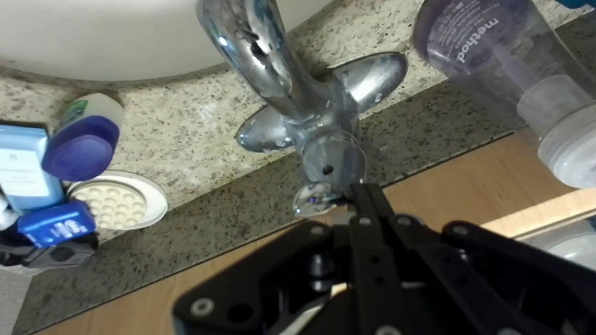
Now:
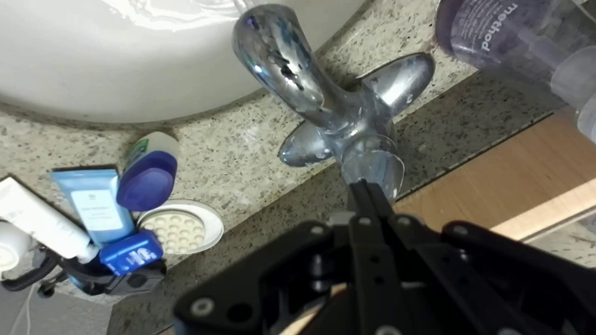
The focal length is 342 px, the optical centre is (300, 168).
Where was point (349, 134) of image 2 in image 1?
[314, 126]
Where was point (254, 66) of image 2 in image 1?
[219, 38]
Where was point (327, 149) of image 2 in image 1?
[288, 137]
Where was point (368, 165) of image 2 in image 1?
[330, 161]
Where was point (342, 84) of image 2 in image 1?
[312, 72]
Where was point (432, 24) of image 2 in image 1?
[412, 25]
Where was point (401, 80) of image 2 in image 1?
[372, 77]
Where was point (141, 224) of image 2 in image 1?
[72, 193]
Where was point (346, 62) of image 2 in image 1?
[319, 49]
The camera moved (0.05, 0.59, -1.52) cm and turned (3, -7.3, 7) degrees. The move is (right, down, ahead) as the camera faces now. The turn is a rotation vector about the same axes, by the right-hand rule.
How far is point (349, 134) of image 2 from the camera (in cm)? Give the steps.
Same point in image 1: (314, 126)
Lens distortion: small
Without the rotation = (314, 126) rotated by (-3, 7.3, -7) degrees = (354, 140)
Parallax in y = 140 - 134 = 6 px, too small to triangulate
Depth by eye ≈ 25.2 cm
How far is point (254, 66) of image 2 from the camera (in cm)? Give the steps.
Same point in image 1: (219, 38)
Lens distortion: small
Without the rotation = (219, 38) rotated by (-3, 7.3, -7) degrees = (251, 69)
Parallax in x = 251 - 254 = -3 px, too small to triangulate
Depth by eye ≈ 19.5 cm
